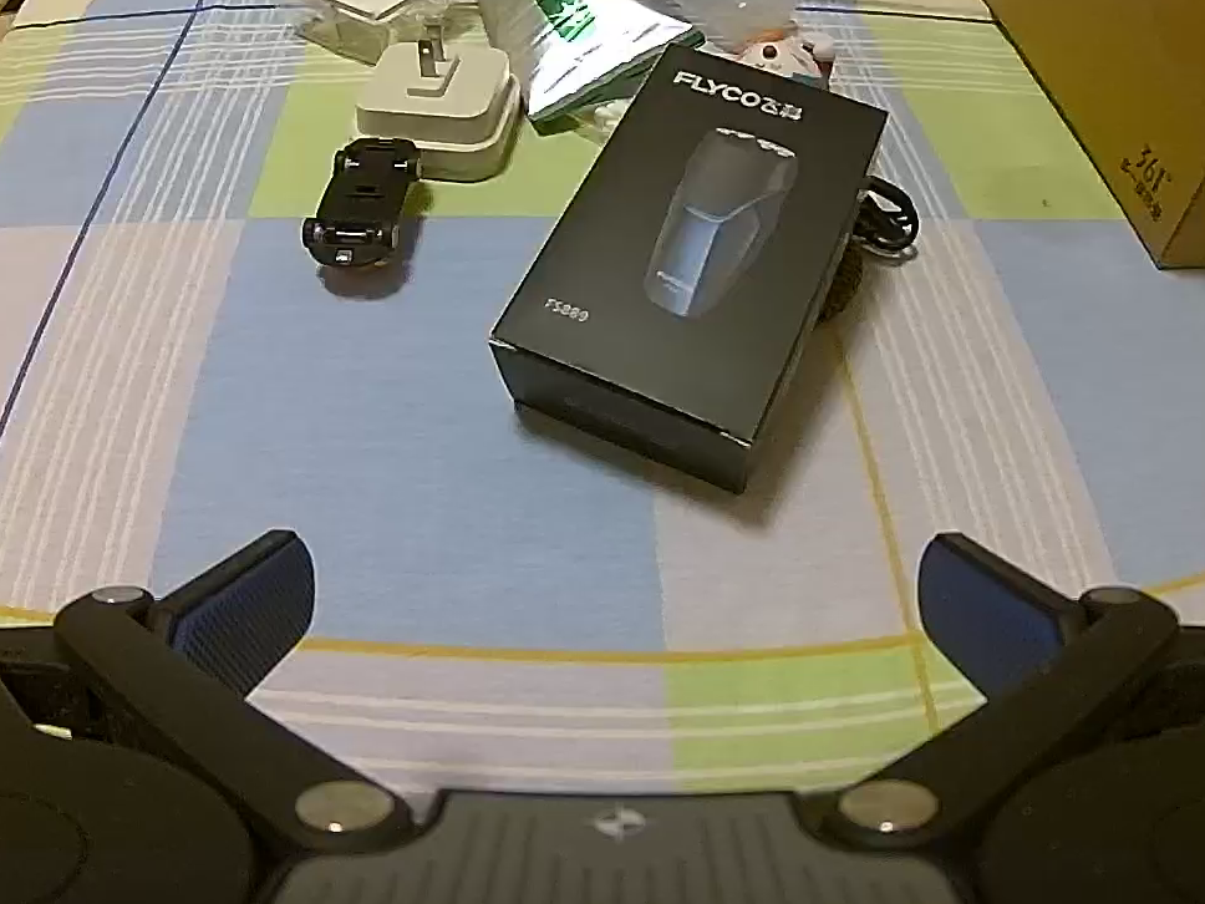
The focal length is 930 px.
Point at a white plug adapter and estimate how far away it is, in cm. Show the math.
Position in the image: (437, 107)
Endpoints: (356, 109), (519, 115)
Apparent size = √((519 - 356)² + (115 - 109)²) = 163 px
Real size ≈ 6.7 cm
Distance = focal length × real size / apparent size = 930 × 6.7 / 163 = 38.2 cm
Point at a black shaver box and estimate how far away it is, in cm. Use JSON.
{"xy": [690, 265], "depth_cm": 26.2}
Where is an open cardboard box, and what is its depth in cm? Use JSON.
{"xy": [1203, 23], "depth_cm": 30.4}
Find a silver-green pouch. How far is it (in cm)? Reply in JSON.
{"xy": [563, 5], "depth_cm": 40.3}
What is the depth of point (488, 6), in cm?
43.3
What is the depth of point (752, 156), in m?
0.281
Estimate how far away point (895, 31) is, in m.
0.470
